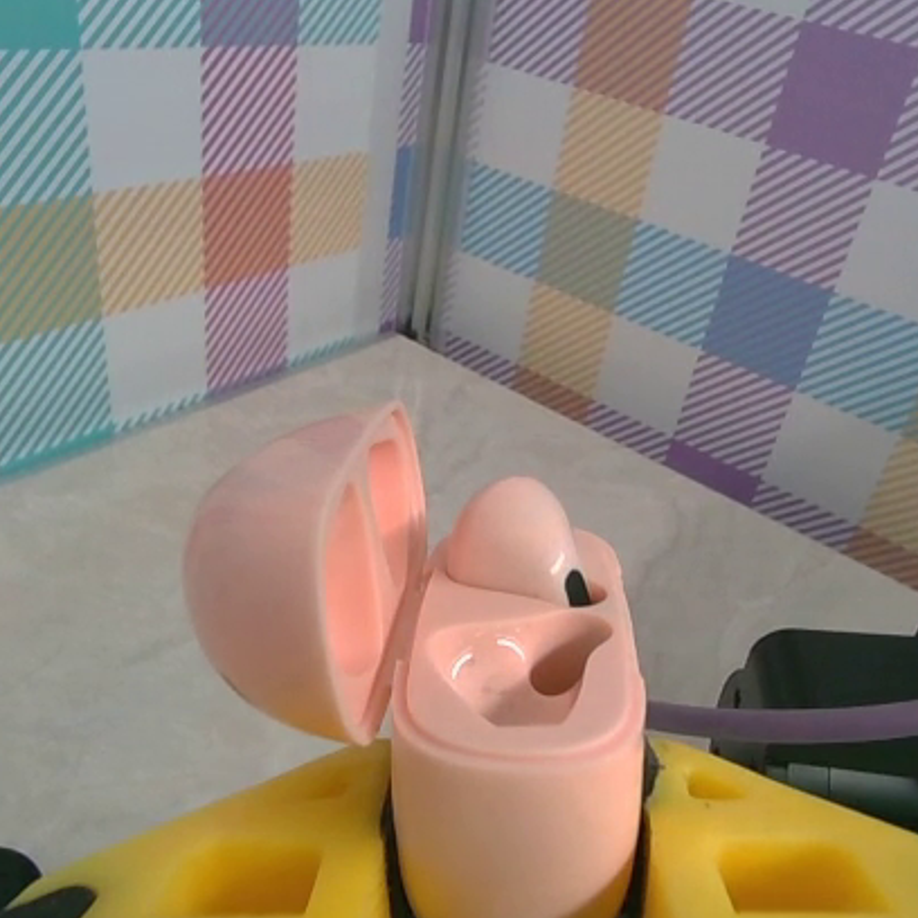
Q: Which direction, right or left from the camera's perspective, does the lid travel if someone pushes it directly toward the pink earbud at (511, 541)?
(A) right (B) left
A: A
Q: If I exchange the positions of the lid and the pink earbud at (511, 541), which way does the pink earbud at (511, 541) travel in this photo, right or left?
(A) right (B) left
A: B
